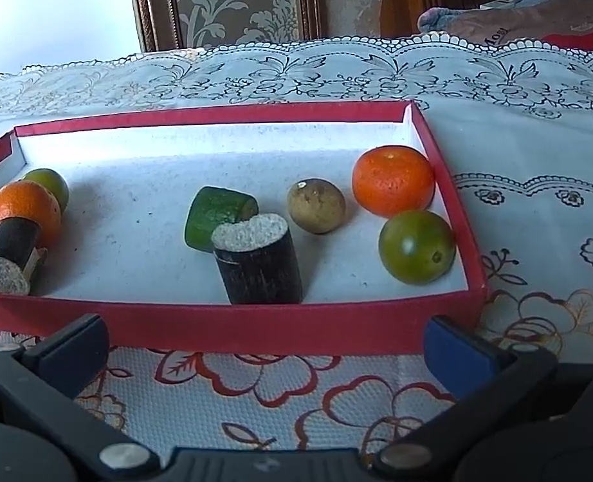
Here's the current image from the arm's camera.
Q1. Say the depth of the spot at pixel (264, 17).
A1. Measured from the camera, the spot at pixel (264, 17) is 92.5 centimetres away.

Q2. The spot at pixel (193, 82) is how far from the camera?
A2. From the lens, the spot at pixel (193, 82) is about 48.9 centimetres away.

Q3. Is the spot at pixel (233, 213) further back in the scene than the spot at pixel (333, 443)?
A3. yes

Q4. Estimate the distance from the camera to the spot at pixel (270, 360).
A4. Looking through the camera, the spot at pixel (270, 360) is about 18.6 centimetres away.

